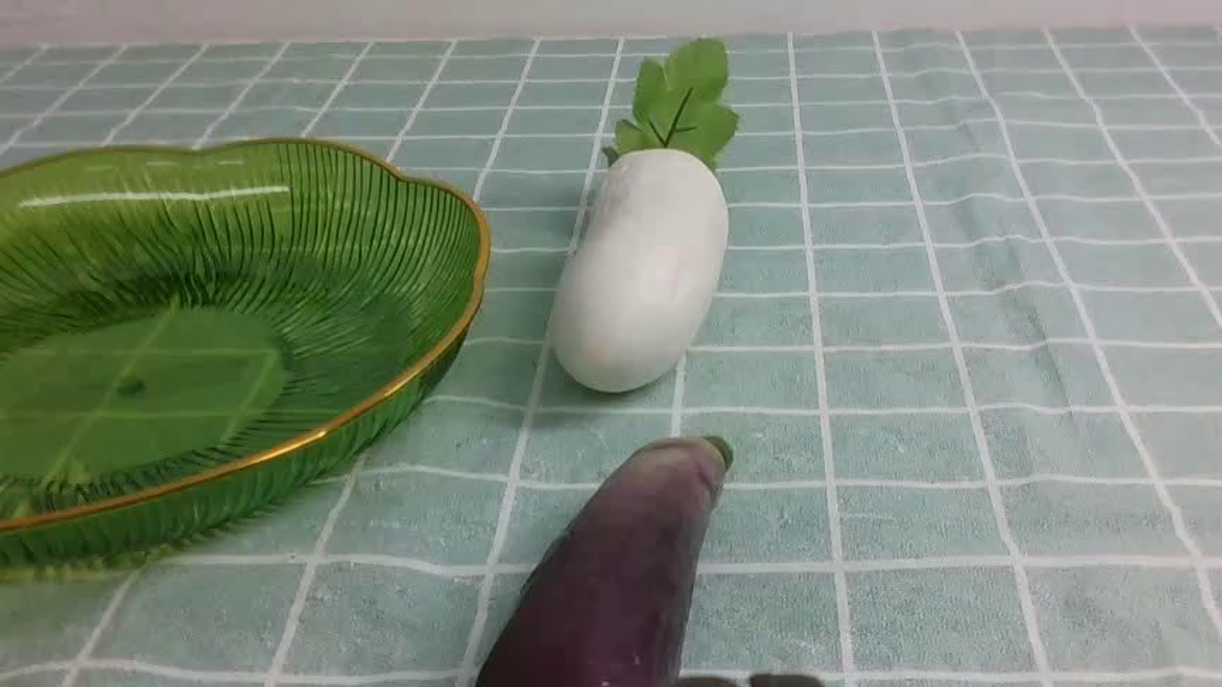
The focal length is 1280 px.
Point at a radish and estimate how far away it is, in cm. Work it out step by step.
Pixel: (643, 269)
Edges: (596, 193), (727, 240)
Span in pixels = √((727 - 596)² + (240 - 193)²) = 139 px
Real span ≈ 4.8 cm
Distance from the camera = focal length · real span / span in pixels = 1280 · 4.8 / 139 = 44.2 cm
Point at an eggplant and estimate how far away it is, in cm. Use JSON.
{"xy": [581, 667], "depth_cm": 26.5}
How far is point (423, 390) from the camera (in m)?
0.383
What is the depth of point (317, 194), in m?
0.510
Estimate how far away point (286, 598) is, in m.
0.343
